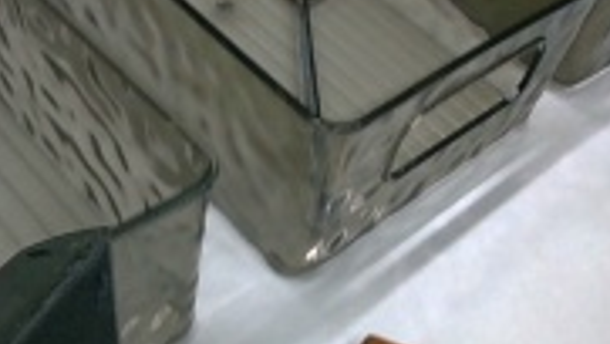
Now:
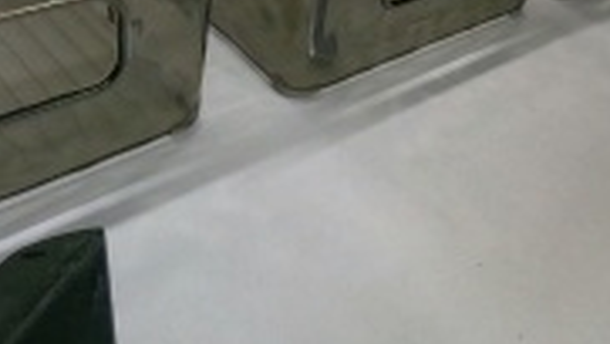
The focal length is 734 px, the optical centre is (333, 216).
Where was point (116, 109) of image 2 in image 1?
out of view
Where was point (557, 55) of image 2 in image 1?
[566, 178]
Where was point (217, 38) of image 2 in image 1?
[206, 204]
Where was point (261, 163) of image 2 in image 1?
out of view
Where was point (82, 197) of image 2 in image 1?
out of view
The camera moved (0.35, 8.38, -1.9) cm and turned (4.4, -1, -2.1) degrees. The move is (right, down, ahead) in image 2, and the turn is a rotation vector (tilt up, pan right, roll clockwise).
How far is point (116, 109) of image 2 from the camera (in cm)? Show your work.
Match in image 1: out of view, so can't triangulate
Depth by eye ≈ 21.7 cm
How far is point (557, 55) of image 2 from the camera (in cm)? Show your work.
Match in image 1: (566, 178)
Lens distortion: small
Corrected for the turn = (566, 178) rotated by (-4.4, 1, 2.1) degrees = (580, 243)
Disparity in y = 243 − 55 = 188 px
Pixels from centre = 243 − 216 = 27 px
Depth = (focal length × move down − pixels from centre × move ahead) ÷ disparity = (734 × 8.38 − 27 × (-1.9)) ÷ 188 = (6150.92 − (-51.3)) ÷ 188 = 6202.22 ÷ 188 = 33.0 cm
